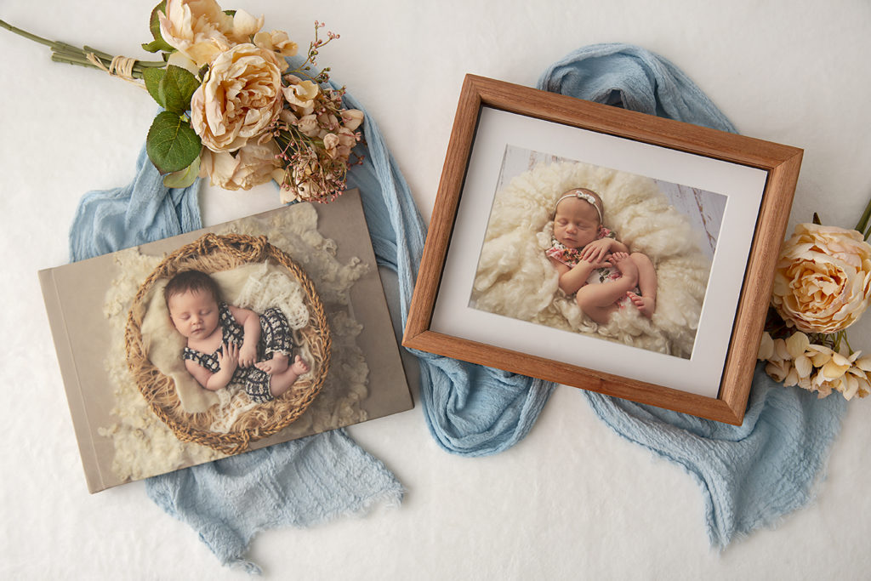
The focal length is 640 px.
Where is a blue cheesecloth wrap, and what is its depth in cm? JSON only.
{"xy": [463, 390], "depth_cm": 58.7}
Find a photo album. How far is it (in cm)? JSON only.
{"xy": [224, 341], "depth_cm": 56.1}
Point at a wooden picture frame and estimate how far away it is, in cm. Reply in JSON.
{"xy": [650, 145], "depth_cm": 53.3}
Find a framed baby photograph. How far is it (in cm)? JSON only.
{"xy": [601, 249], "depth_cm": 52.2}
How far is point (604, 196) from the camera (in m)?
0.529
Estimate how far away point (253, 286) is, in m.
0.565
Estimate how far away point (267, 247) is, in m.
0.571
